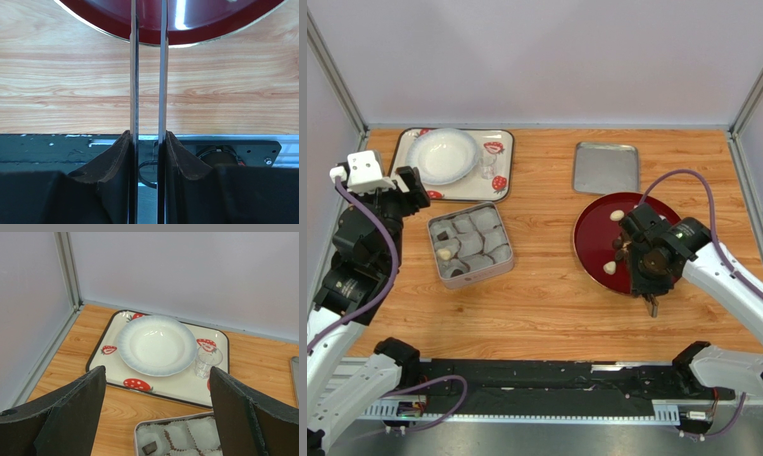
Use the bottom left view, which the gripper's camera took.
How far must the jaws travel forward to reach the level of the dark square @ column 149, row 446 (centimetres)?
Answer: 4.3 centimetres
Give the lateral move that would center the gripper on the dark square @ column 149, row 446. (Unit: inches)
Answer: left by 0.7 inches
